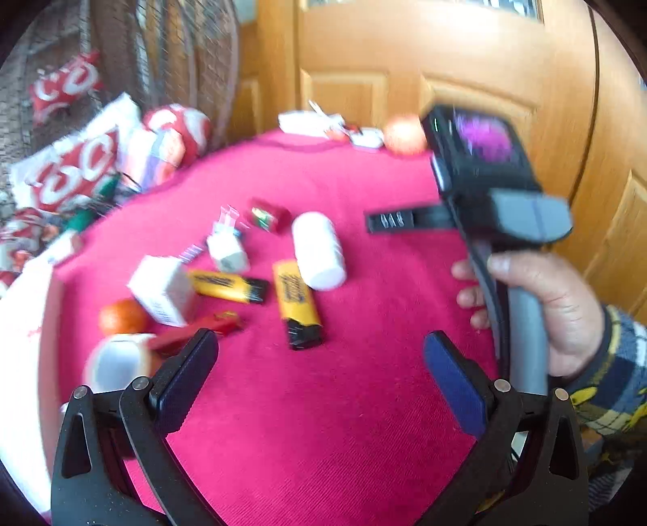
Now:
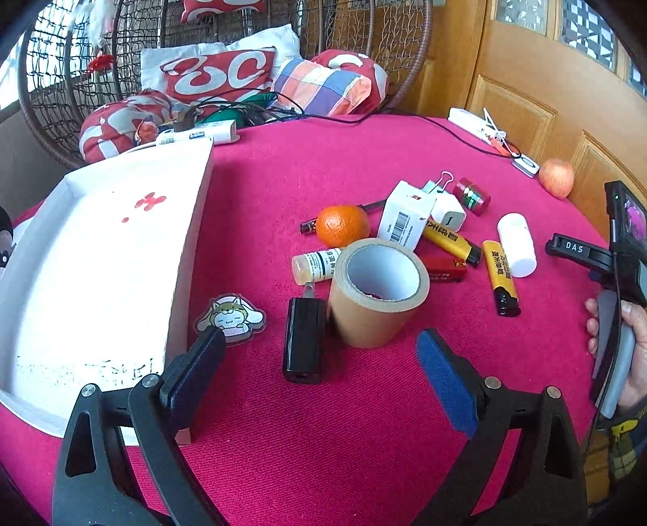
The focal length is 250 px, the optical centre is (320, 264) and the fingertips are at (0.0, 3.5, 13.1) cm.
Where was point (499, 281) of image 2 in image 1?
[288, 313]
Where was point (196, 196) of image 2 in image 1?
[42, 322]
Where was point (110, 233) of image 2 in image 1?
[11, 366]
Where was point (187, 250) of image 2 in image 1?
[43, 371]
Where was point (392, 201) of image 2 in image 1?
[133, 289]
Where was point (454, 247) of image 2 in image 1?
[231, 294]
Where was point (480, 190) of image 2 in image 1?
[271, 207]
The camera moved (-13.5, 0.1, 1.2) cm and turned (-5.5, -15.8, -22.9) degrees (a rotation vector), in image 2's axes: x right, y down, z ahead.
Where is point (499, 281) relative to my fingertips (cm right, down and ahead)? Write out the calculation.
In image 1: (288, 313)
Lens distortion: too large to triangulate
Depth ≈ 17.0 cm
Right of the camera ≈ 15.1 cm
Down from the camera ≈ 1.5 cm
Offset = (right, down, depth) − fingertips = (15.1, 1.5, 17.0) − (0.0, 3.5, 13.1) = (15.1, -2.0, 3.9) cm
Would the fingertips close on that exact spot? no
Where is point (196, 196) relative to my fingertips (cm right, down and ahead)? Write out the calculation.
In image 1: (42, 322)
Lens distortion: too large to triangulate
Depth ≈ 17.0 cm
Right of the camera ≈ -9.5 cm
Down from the camera ≈ -5.2 cm
Offset = (right, down, depth) − fingertips = (-9.5, -5.2, 17.0) − (0.0, 3.5, 13.1) = (-9.5, -8.7, 3.9) cm
Would the fingertips close on that exact spot? no
